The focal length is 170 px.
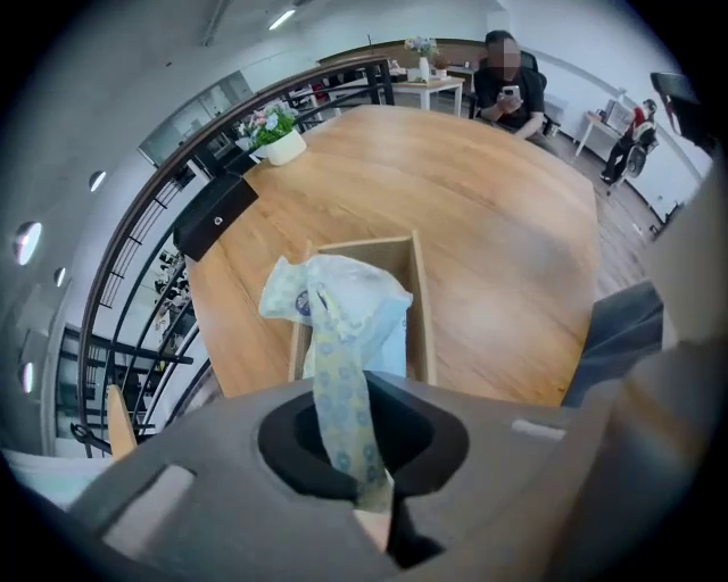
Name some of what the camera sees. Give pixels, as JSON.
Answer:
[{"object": "pale blue packet", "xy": [340, 304]}, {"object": "open wooden container", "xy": [418, 299]}]

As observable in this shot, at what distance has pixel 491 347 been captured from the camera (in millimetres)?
180

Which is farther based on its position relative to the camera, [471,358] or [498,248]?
[498,248]

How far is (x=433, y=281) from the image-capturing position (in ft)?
0.739

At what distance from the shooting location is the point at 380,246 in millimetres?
190

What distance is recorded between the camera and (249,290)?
284 millimetres

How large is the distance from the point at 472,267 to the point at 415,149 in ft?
1.149

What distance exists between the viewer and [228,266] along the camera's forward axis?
0.323 meters

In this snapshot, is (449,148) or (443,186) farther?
(449,148)

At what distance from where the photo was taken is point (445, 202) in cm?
27.2

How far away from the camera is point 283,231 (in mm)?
321

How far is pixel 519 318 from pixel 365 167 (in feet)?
1.377

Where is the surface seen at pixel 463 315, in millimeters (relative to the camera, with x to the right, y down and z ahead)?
(130, 34, 201)

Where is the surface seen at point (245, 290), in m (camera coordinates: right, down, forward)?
(-0.220, 0.002, 0.287)

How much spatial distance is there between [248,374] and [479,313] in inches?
13.76

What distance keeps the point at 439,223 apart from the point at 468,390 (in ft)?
0.808

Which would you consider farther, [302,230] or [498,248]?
[302,230]

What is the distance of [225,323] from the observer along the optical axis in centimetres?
27.0
